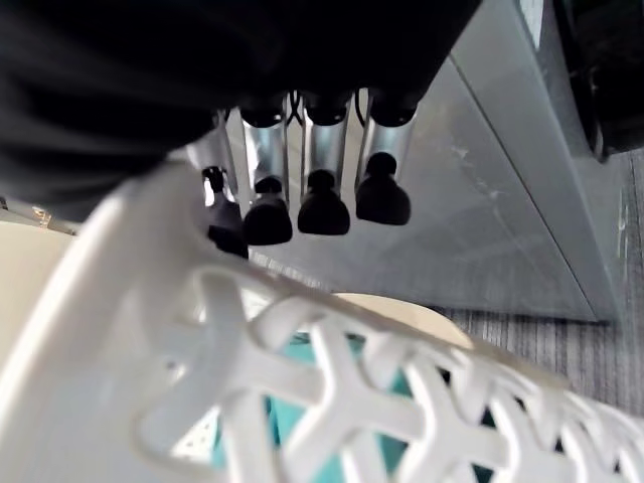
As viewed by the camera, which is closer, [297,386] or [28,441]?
[28,441]

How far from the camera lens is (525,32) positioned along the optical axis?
0.625ft

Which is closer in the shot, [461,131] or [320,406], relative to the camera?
[320,406]

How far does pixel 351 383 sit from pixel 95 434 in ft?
0.218

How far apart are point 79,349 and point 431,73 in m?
0.104

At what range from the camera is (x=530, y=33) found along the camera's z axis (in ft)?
0.646

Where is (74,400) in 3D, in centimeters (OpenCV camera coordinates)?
(-5.1, 3.0, 6.7)

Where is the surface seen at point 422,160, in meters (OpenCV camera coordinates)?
(0.107, -0.100, 0.317)

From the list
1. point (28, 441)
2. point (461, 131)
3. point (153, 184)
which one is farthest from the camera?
point (461, 131)

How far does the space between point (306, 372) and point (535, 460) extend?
0.275 feet

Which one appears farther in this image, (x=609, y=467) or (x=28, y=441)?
(x=609, y=467)

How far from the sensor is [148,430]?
74 millimetres

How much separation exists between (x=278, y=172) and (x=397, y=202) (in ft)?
0.159

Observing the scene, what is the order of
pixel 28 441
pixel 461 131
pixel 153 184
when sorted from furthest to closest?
pixel 461 131, pixel 153 184, pixel 28 441

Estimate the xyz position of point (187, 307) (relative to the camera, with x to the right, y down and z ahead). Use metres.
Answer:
(-0.035, 0.013, 0.088)

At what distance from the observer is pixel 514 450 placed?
0.106m

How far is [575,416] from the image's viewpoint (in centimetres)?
12.2

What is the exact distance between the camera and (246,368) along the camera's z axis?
0.089 meters

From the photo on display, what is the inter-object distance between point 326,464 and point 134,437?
51 millimetres

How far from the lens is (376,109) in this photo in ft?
0.325

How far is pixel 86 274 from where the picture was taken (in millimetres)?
72

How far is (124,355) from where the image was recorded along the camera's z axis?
7.5 centimetres

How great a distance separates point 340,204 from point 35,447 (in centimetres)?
11.0
